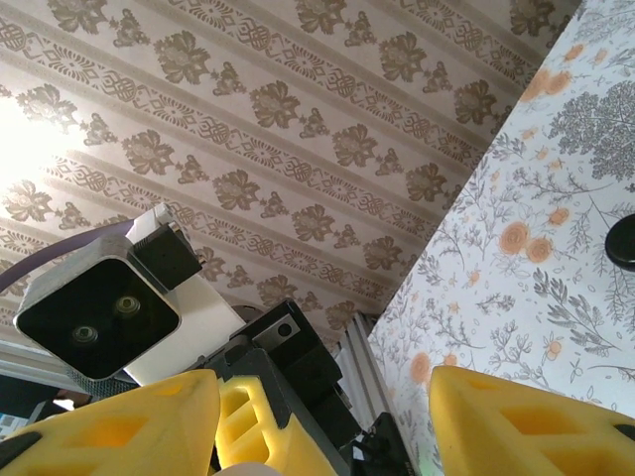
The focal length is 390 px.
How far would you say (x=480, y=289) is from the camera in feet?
1.509

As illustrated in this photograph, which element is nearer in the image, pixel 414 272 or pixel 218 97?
pixel 218 97

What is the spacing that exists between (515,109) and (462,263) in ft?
0.736

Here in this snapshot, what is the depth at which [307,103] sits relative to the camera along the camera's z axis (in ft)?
1.850

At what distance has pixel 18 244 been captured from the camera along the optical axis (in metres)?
0.586

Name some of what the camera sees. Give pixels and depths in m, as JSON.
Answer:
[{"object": "desk", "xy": [536, 298], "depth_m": 0.385}]

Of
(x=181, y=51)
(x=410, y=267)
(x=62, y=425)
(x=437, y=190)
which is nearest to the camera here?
(x=62, y=425)

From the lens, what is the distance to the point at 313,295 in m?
0.699

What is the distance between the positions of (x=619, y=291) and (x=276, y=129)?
45.3 centimetres

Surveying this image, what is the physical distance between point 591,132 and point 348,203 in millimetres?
340

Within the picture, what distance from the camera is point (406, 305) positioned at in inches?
23.13

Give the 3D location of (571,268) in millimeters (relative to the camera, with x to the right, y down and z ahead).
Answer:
(238, 29, 363)

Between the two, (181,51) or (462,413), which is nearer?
(462,413)

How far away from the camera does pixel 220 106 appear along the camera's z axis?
0.549 m

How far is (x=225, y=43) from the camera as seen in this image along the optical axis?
51.7 centimetres

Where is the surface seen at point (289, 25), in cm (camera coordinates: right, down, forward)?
(-4.2, -28.7, 52.0)

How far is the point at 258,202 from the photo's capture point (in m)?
0.615

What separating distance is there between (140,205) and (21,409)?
48.7 centimetres
